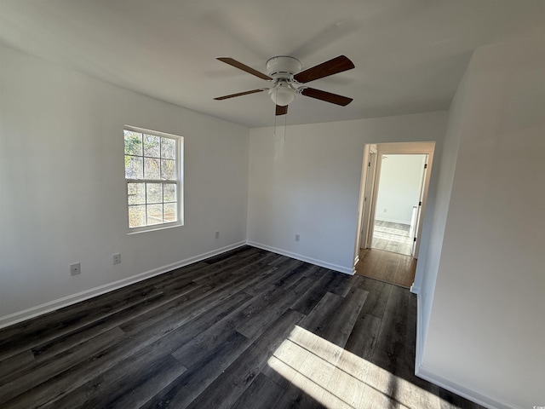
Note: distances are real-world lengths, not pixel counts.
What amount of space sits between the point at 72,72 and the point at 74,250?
180 cm

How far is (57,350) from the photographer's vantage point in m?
1.81

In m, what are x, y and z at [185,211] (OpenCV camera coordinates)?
(-1.34, 0.11, 3.42)

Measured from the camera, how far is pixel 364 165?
3.36 metres

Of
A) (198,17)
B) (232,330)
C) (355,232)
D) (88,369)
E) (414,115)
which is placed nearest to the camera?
(198,17)

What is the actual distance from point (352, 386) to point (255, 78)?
2636 millimetres

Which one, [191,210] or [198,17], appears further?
[191,210]

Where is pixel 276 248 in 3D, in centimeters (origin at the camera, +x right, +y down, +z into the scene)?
(8, 86, 435)

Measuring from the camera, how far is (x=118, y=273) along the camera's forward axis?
9.04 ft

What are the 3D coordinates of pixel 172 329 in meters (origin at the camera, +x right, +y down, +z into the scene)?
(-0.96, 1.20, 2.13)

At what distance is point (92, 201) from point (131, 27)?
1855 millimetres

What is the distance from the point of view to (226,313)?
2.42 m

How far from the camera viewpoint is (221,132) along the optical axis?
380 centimetres

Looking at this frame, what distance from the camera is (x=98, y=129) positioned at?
2.41 m

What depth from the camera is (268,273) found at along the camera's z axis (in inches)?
134

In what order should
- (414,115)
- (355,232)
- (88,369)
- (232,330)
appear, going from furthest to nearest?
1. (355,232)
2. (414,115)
3. (232,330)
4. (88,369)

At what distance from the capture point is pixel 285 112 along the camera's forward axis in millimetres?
2230

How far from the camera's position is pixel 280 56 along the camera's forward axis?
162 cm

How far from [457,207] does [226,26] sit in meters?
1.93

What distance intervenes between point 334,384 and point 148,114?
11.1ft

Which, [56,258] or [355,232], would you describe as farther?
[355,232]

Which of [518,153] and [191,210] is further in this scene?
[191,210]

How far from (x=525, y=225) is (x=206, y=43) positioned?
7.76 ft
